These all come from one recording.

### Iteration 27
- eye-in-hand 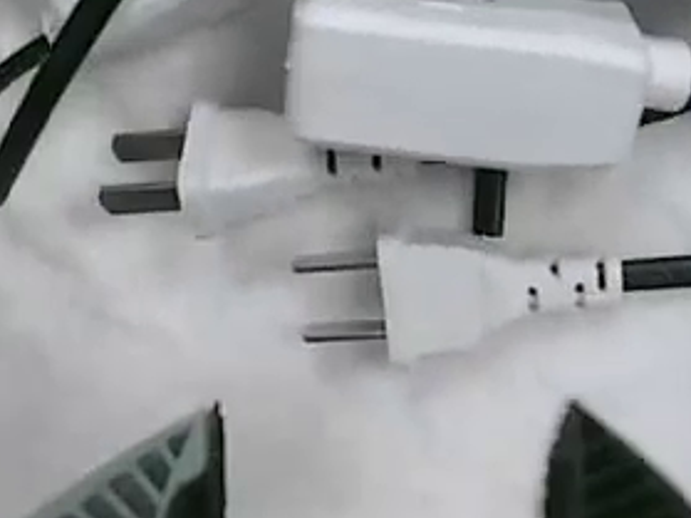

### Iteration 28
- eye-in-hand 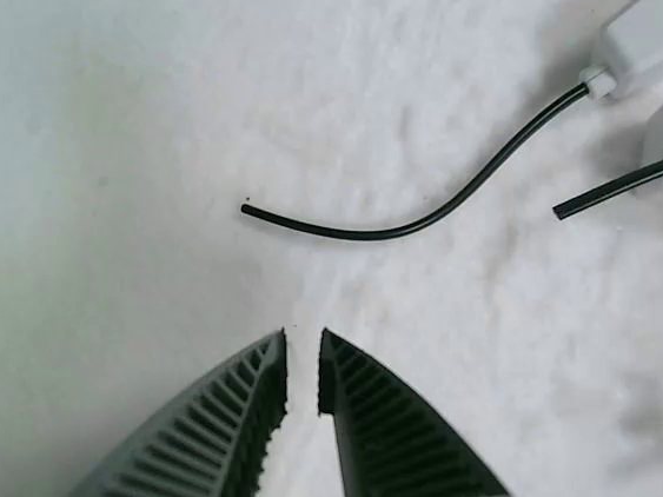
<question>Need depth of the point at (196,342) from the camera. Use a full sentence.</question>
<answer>In camera coordinates, the point at (196,342) has a depth of 16.3 cm.</answer>
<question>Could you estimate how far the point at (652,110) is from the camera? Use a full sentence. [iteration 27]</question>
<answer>Looking through the camera, the point at (652,110) is about 16.8 cm away.</answer>
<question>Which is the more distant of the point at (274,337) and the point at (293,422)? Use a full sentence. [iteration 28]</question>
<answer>Of the point at (274,337) and the point at (293,422), the one with the larger depth is the point at (293,422).</answer>
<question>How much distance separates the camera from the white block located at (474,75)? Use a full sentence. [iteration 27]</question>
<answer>The white block located at (474,75) sits 15.9 cm from the camera.</answer>
